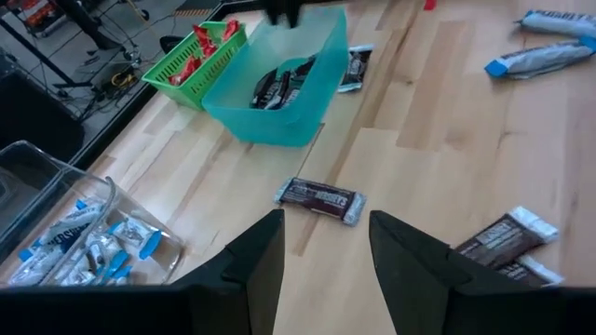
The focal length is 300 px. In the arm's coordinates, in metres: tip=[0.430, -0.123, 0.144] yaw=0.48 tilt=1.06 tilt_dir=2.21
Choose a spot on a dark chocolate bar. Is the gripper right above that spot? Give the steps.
Dark chocolate bar: at (333, 201)
Spot straight below the gripper: (370, 319)
Offset right in the picture ~ -0.018 m
Offset up in the picture ~ 0.100 m
Picture right, in the arm's axes = (cos(yaw), sin(yaw)) = (cos(0.48), sin(0.48)) = (0.887, 0.462)
Picture up, in the arm's axes = (-sin(yaw), cos(yaw)) = (-0.462, 0.887)
Move = offset right * picture right + offset up * picture up = -0.018 * (0.887, 0.462) + 0.100 * (-0.462, 0.887) = (-0.062, 0.080) m
New position = tip + move = (0.430, -0.123) + (-0.062, 0.080) = (0.368, -0.043) m
Distance to move = sqrt((-0.062)**2 + 0.080**2) = 0.101 m
Lined up (within 0.02 m)? 0.101 >= 0.02, so no
